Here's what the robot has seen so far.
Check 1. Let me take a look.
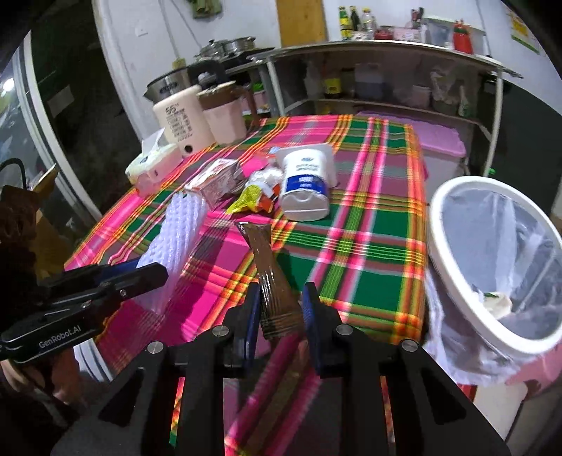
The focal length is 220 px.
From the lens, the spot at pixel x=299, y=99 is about 1.050 metres away.
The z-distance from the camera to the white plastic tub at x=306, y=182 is 0.185 metres.
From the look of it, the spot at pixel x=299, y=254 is 0.191 metres from the camera.
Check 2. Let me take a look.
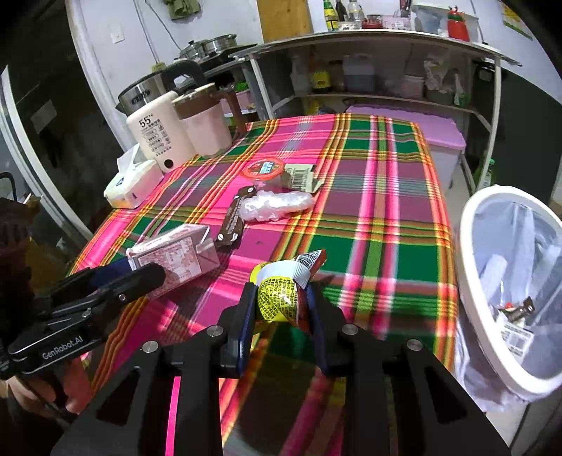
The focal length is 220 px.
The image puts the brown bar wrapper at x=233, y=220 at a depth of 0.222 metres.
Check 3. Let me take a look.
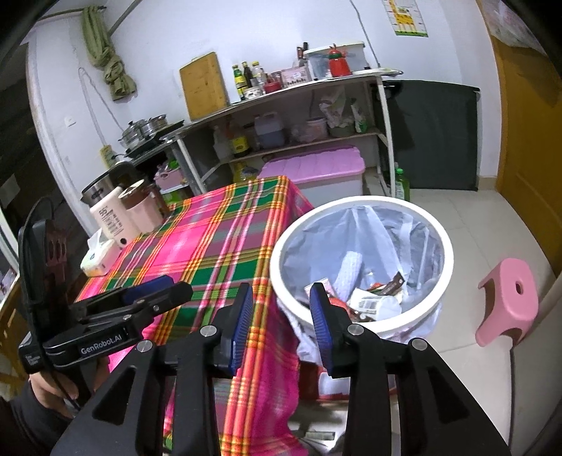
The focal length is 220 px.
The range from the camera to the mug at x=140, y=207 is 0.473 metres.
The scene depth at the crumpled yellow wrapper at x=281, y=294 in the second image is 0.101 metres.
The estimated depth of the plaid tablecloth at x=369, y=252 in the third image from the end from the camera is 0.174 metres.
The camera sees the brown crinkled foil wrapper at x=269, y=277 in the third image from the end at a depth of 0.124 metres.
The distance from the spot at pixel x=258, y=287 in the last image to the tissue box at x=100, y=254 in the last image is 0.471 metres.
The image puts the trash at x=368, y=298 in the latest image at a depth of 0.277 metres.
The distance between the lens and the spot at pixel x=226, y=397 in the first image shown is 0.117 metres.
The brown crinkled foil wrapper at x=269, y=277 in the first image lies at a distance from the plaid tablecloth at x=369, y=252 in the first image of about 0.097 metres.
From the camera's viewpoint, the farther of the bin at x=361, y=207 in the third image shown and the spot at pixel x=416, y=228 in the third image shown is the bin at x=361, y=207 in the third image shown.
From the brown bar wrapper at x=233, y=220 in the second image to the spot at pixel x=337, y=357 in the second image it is 0.180 metres.
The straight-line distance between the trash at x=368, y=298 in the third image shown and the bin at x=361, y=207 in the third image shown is 0.153 metres.
